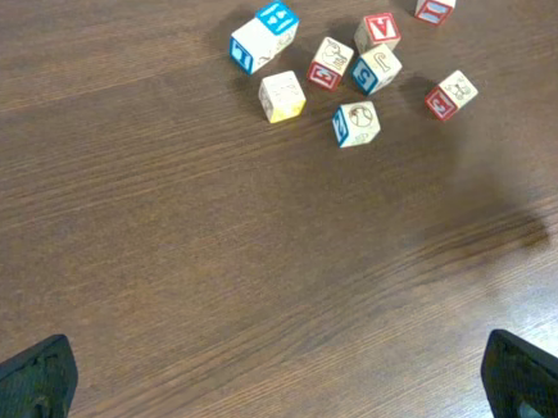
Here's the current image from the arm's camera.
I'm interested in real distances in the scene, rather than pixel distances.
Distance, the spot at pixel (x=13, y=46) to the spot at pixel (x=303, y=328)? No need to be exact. roughly 35 cm
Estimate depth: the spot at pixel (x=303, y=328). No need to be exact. It's roughly 34 cm from the lens.
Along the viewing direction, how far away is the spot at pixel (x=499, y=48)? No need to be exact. Looks like 45 cm.
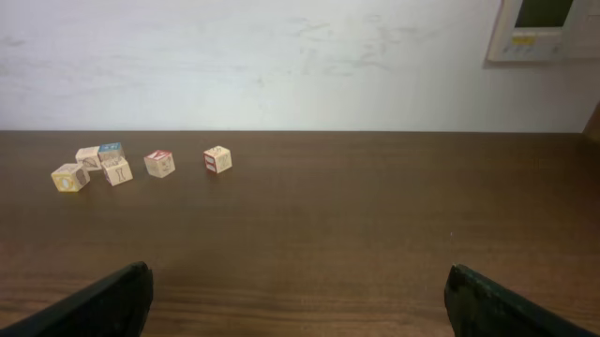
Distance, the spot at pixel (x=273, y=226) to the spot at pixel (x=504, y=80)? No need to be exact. roughly 51 cm
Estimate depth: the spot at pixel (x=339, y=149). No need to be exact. It's roughly 55 cm from the lens.
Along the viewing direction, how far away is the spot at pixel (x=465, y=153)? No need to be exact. Looks like 54 cm.
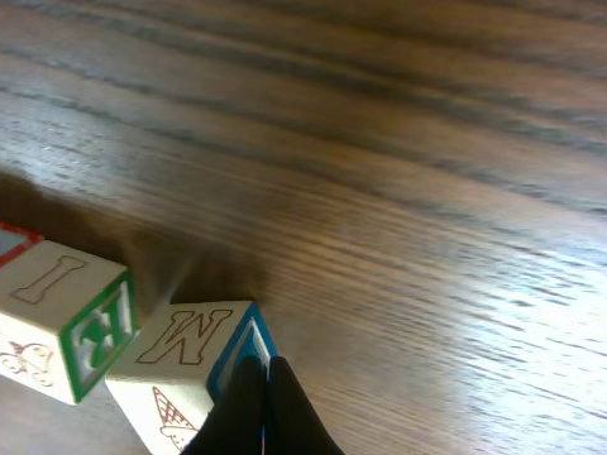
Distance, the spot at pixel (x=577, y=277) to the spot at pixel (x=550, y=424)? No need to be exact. roughly 4 cm
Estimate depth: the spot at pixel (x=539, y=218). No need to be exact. It's roughly 8 cm from the lens.
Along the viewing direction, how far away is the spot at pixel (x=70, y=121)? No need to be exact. Looks like 10 cm.
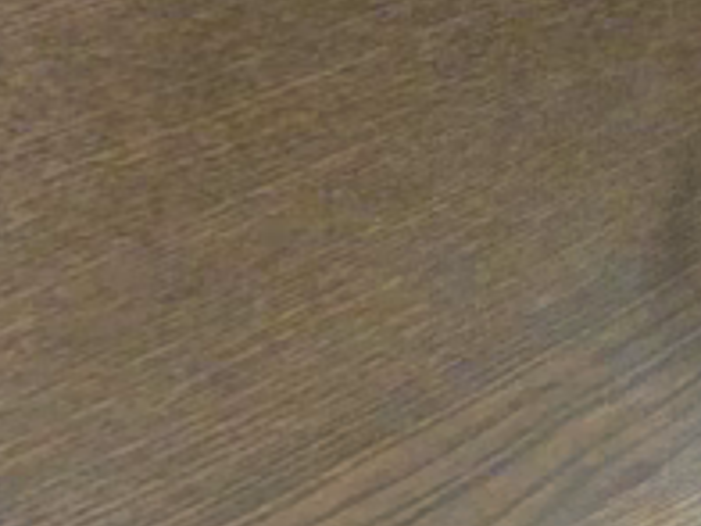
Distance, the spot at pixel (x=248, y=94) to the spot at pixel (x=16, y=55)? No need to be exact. roughly 5 cm
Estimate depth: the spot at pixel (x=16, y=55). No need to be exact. It's roughly 26 cm from the lens.
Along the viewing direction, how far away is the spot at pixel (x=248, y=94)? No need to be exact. Looks like 27 cm.
